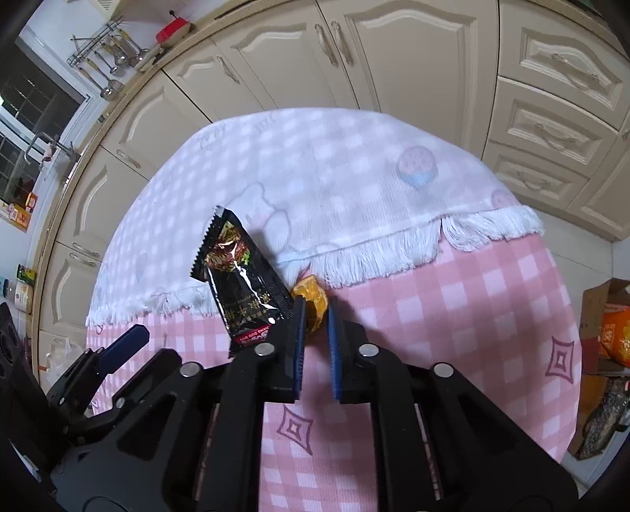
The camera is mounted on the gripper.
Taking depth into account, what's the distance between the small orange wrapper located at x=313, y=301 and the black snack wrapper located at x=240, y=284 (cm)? Roughly 4.4 cm
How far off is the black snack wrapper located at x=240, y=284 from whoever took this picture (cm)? Roughly 13.5 cm
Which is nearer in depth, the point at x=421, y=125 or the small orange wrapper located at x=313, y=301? The small orange wrapper located at x=313, y=301
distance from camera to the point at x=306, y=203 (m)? Roughly 0.158 m
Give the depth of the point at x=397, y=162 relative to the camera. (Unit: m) Roughly 0.144 m
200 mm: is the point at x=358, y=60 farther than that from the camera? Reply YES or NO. YES
